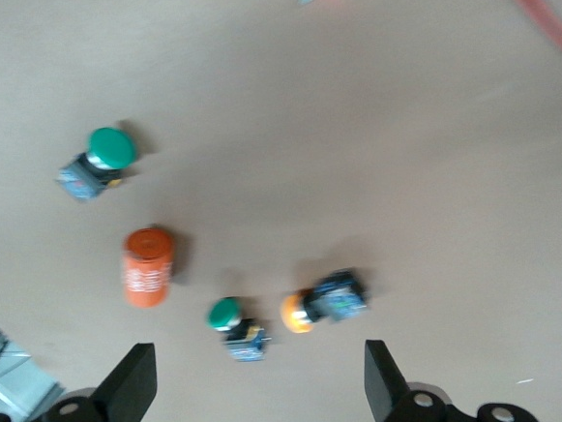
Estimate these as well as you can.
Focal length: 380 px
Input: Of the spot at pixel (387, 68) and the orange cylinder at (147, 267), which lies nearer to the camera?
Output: the spot at pixel (387, 68)
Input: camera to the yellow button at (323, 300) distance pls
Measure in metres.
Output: 0.346 m
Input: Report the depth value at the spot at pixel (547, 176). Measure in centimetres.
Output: 25.5 cm
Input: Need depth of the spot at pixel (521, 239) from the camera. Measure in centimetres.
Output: 28.8 cm
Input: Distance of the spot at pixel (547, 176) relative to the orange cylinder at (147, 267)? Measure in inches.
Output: 13.6 in
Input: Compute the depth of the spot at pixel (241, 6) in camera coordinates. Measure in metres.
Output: 0.246 m
